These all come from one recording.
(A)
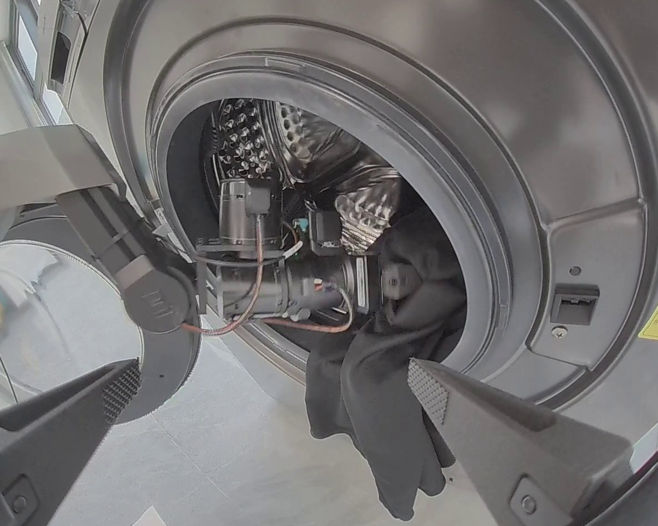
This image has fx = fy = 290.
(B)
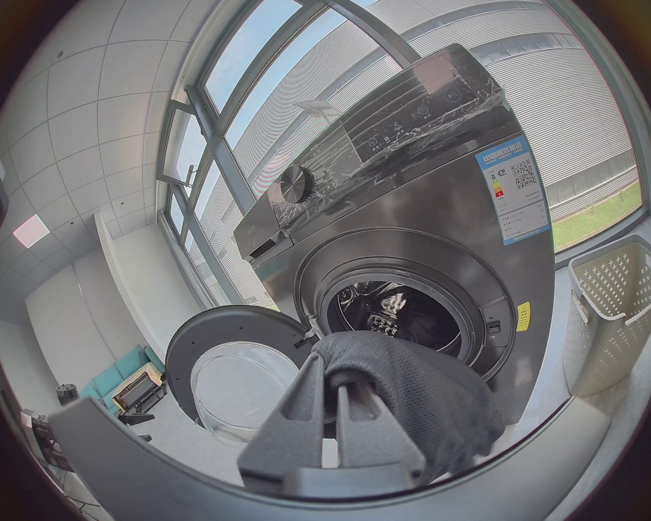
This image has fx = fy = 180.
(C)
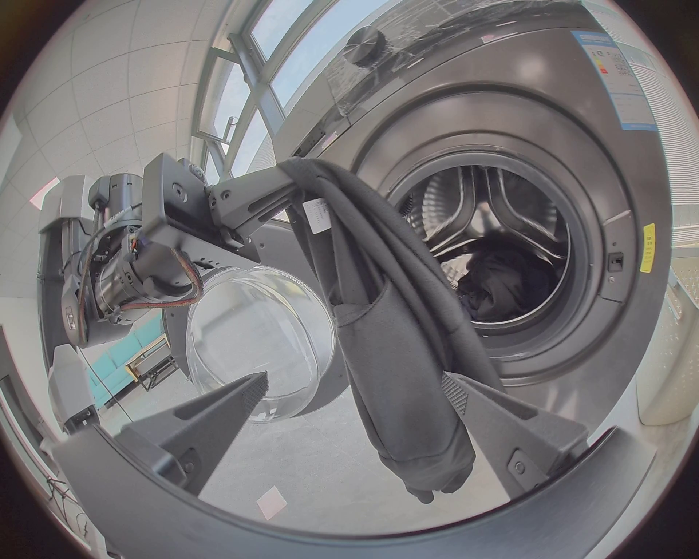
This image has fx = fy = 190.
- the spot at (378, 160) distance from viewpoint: 0.236 m
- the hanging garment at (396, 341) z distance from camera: 0.104 m
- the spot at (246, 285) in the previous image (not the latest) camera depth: 2.246 m
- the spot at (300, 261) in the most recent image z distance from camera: 0.318 m
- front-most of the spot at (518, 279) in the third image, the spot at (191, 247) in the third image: the spot at (191, 247) in the third image
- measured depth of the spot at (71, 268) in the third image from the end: 0.268 m
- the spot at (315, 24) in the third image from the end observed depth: 0.095 m
